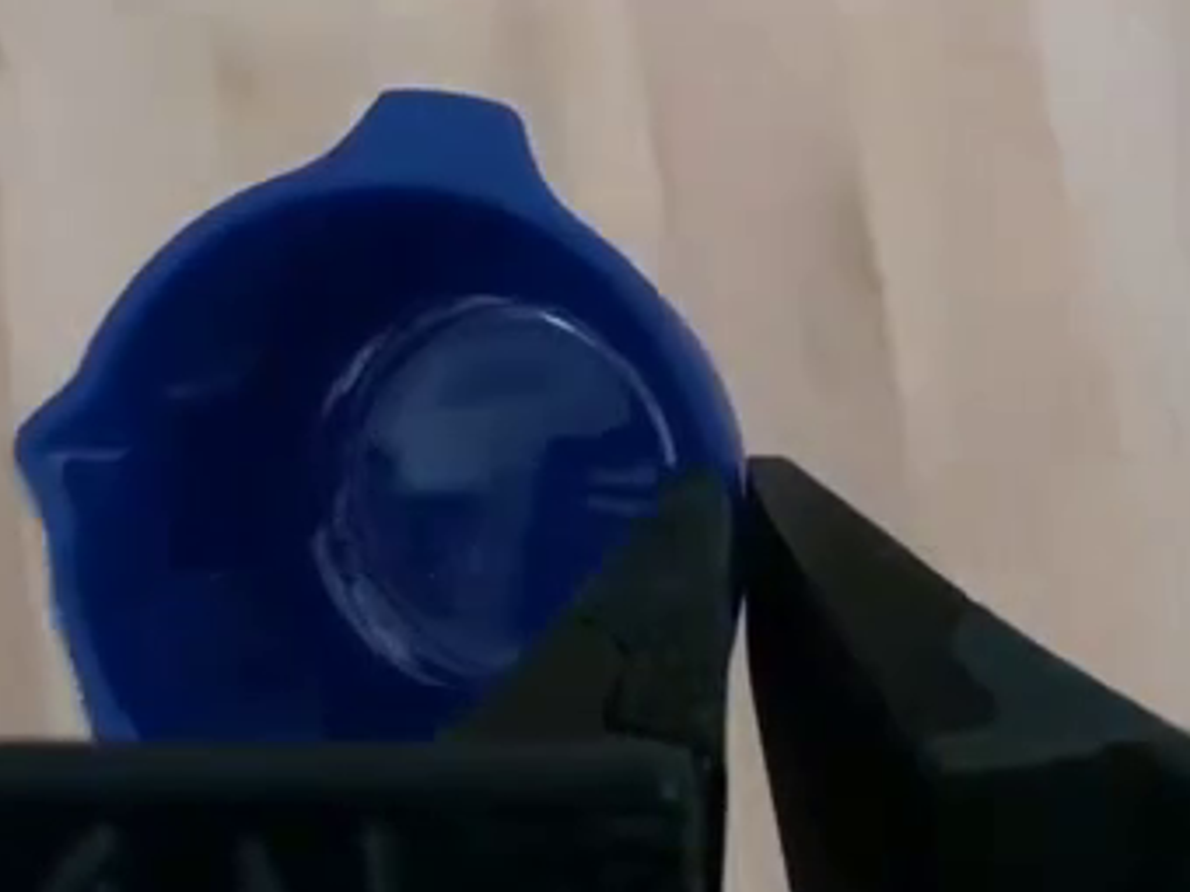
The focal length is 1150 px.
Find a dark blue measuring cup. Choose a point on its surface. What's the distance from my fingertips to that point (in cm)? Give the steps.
Where the fingertips would meet: pixel (718, 512), depth ≈ 10.9 cm
Dark blue measuring cup: pixel (372, 425), depth ≈ 14.2 cm
Forward = object depth - fingertip depth = 14.2 - 10.9 = 3.3 cm
Right of the fingertips ≈ -4.0 cm
Down from the fingertips ≈ -0.5 cm
Straight-line distance = √(forward² + right² + down²) = √(3.3² + (-4.0)² + (-0.5)²) = 5.2 cm
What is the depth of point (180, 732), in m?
0.116
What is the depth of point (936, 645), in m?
0.069
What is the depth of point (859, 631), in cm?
7.1
